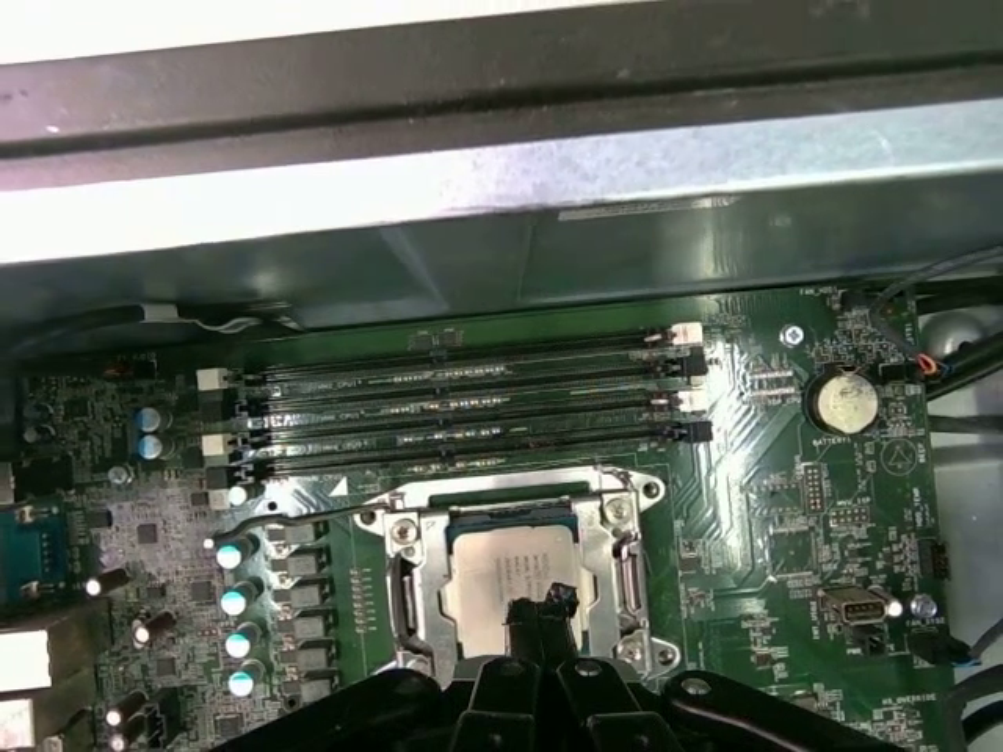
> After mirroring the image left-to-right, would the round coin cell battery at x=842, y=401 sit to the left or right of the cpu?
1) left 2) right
1
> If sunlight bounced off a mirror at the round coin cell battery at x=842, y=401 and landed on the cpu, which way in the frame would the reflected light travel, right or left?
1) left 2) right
1
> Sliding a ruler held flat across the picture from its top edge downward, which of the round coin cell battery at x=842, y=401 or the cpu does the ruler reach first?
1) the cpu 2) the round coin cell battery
2
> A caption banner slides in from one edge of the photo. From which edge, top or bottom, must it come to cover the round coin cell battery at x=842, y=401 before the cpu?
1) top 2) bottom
1
